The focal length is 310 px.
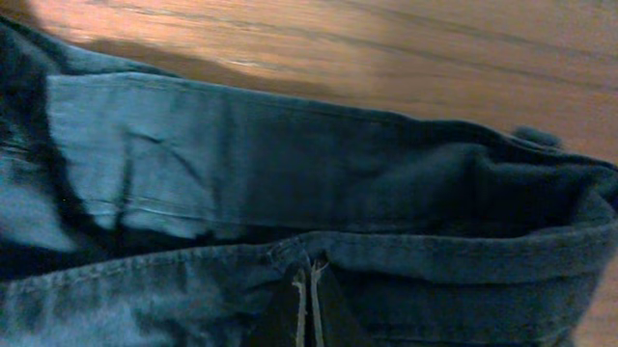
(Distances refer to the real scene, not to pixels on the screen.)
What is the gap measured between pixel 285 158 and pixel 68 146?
0.233 ft

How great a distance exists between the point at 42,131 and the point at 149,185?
0.124 feet

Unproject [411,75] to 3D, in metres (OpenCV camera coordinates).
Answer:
(0.036, -0.033, 0.106)

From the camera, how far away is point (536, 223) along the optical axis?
0.345 ft

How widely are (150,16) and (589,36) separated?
0.149 meters

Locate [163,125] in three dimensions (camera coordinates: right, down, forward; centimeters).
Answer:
(-4.6, -1.5, 10.2)

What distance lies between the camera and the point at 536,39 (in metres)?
0.106

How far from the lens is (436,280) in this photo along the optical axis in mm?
105

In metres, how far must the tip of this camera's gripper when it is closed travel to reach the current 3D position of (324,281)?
0.020

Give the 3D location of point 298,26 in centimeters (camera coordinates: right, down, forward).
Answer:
(-0.2, -4.9, 10.4)

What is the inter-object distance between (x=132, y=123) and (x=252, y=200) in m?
0.046

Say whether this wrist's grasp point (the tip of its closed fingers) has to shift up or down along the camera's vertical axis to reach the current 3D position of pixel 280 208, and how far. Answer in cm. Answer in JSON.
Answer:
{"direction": "up", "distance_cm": 2.3}

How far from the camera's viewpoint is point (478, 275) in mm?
102

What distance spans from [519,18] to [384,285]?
0.102m

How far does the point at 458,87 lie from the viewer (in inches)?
4.20

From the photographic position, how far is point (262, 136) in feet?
0.337

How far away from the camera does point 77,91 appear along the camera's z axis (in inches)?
3.91

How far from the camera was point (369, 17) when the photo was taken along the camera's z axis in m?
0.104

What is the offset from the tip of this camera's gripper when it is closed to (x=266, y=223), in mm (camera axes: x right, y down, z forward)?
(-13, -18, 11)

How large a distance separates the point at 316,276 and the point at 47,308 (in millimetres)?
94

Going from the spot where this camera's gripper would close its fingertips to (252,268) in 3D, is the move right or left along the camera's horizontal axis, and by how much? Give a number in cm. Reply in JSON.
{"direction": "left", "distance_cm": 1.8}

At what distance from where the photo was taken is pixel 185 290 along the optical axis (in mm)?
104
